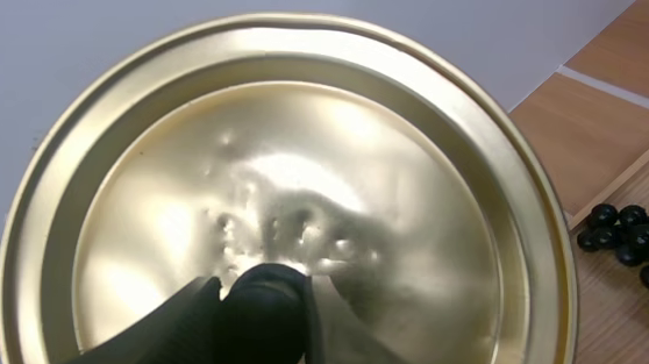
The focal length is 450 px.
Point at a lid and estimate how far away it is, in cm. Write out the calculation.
Location: (314, 143)
Edge pixels: (25, 177), (569, 256)
Apparent span = √((569 - 25)² + (256 - 177)²) = 550 px
Actual span ≈ 16.6 cm
Depth = focal length × actual span / apparent span = 450 × 16.6 / 550 = 13.6 cm
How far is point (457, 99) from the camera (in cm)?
13.1
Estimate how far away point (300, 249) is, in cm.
14.4
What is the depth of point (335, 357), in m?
0.072
